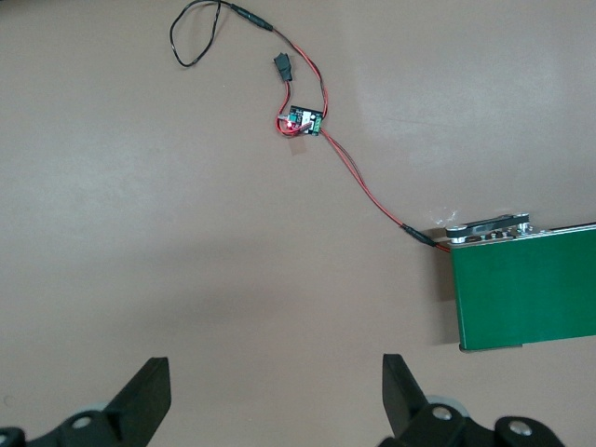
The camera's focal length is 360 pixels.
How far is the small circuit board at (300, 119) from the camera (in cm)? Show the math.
True size ≈ 5.1 cm
Edges: (287, 116), (320, 124)
Size in the image = √((320 − 287)² + (124 − 116)²) = 34 px
Depth = focal length × true size ÷ size in the image = 360 × 5.1 ÷ 34 = 54.0 cm
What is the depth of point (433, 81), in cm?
52.0
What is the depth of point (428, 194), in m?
0.54
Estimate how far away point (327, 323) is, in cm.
58.4
